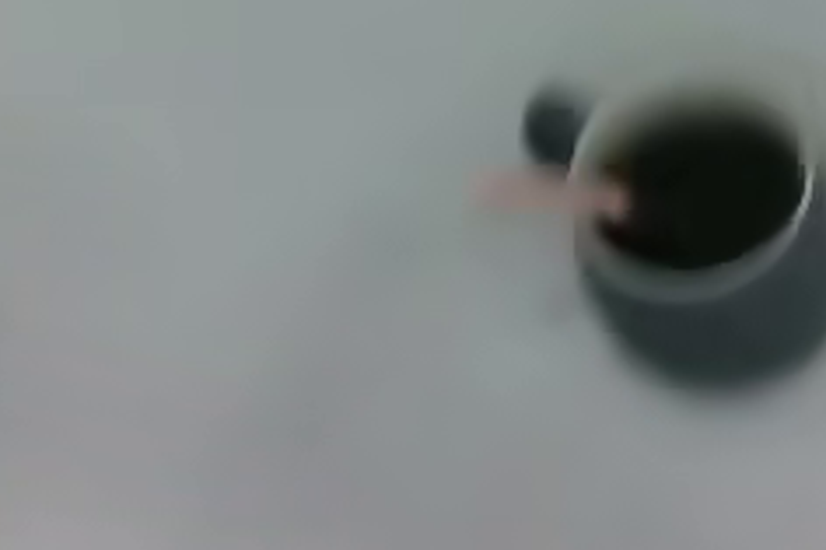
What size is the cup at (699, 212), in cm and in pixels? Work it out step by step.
Real size ≈ 10.1 cm
Endpoints: (648, 96), (771, 375)
Apparent size = √((771 - 648)² + (375 - 96)²) = 305 px
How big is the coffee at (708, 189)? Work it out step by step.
Real size ≈ 5.8 cm
Endpoints: (629, 194), (804, 185)
Apparent size = √((804 - 629)² + (194 - 185)²) = 175 px
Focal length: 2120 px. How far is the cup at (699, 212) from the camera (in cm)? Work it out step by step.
Depth = focal length · real size / apparent size = 2120 · 10.1 / 305 = 70.2 cm
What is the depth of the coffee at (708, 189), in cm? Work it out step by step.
Depth = focal length · real size / apparent size = 2120 · 5.8 / 175 = 70.3 cm
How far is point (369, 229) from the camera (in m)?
0.784
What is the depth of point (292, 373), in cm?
76.4
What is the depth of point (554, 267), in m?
0.761
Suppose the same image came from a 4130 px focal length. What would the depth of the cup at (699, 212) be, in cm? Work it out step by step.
Depth = focal length · real size / apparent size = 4130 · 10.1 / 305 = 136.8 cm
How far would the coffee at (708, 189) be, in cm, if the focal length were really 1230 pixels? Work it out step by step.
Depth = focal length · real size / apparent size = 1230 · 5.8 / 175 = 40.8 cm
